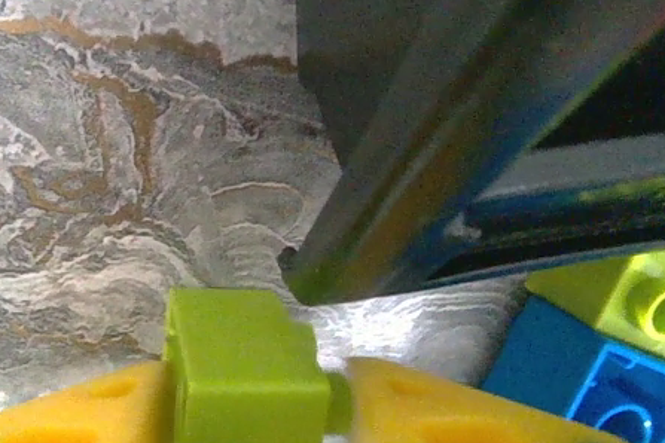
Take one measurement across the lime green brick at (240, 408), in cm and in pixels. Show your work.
True size ≈ 2.1 cm
Opposite edges: (174, 408), (331, 408)
Size in the image = 331 − 174 = 157 px
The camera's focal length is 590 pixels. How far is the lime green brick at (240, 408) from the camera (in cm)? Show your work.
Depth = focal length × true size ÷ size in the image = 590 × 2.1 ÷ 157 = 7.9 cm
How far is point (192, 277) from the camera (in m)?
0.103
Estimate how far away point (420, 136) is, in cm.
3.9
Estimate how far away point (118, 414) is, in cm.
7.1
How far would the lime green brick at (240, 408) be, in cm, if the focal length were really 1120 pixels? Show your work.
Depth = focal length × true size ÷ size in the image = 1120 × 2.1 ÷ 157 = 15.0 cm
